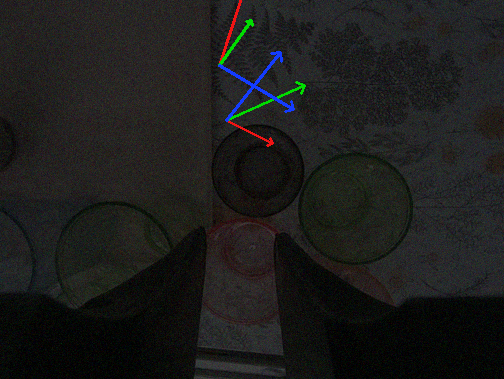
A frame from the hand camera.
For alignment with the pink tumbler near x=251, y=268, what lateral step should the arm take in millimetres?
Right 9 millimeters.
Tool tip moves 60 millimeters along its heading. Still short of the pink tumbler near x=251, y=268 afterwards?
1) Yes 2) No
1
